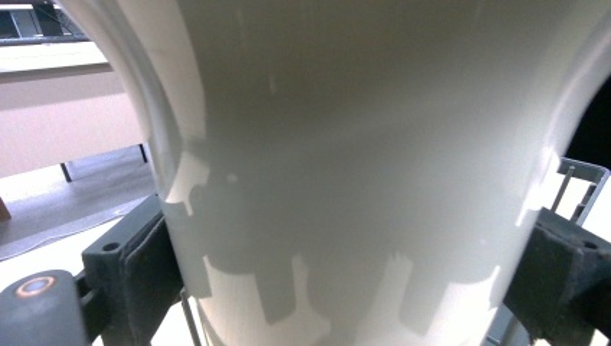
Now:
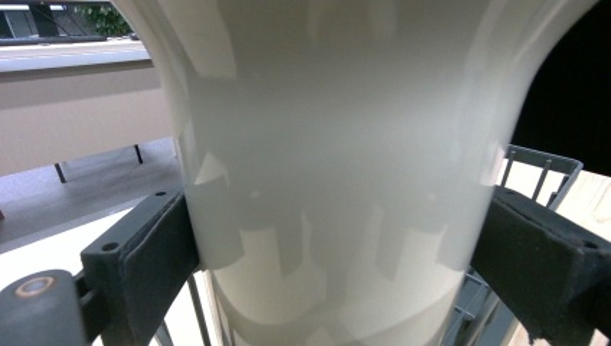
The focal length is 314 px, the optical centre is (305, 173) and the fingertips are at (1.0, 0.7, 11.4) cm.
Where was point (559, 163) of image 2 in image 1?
[584, 170]
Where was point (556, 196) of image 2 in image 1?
[584, 209]
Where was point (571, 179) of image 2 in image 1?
[598, 188]
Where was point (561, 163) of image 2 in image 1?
[586, 170]
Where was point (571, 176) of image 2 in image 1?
[598, 185]
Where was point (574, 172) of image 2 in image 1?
[601, 180]
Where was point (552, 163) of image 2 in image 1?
[575, 170]
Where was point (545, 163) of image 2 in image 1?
[567, 170]
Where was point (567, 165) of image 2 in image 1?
[591, 172]
